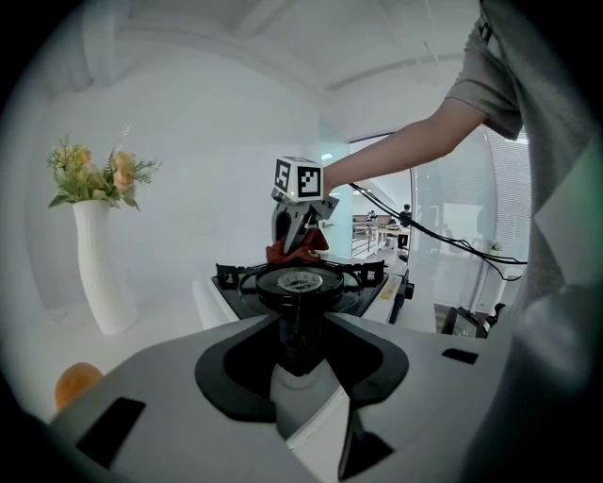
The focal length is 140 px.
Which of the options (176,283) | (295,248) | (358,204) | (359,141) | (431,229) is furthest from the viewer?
(358,204)

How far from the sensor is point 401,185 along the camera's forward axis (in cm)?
319.5

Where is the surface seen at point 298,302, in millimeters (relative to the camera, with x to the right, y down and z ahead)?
(-3, 62, 144)

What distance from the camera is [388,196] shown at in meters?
3.716

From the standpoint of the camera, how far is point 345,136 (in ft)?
5.966

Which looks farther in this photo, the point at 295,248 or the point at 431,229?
the point at 431,229

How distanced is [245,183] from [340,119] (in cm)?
194.7

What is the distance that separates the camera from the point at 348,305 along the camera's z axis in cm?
14.5

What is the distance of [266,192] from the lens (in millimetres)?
1058

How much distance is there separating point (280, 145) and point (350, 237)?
1.587 m

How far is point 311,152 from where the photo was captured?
4.431ft

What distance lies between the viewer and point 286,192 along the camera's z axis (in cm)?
24.0

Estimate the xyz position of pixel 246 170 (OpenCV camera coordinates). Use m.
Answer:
(-0.387, -0.526, 0.912)

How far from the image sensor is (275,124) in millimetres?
1008

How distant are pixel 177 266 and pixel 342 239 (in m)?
1.823

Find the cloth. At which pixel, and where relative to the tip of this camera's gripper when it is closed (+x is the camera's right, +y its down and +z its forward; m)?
(298,253), offset (-0.013, -0.034, 0.190)

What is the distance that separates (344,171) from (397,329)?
0.888 ft

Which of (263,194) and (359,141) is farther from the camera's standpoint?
(359,141)
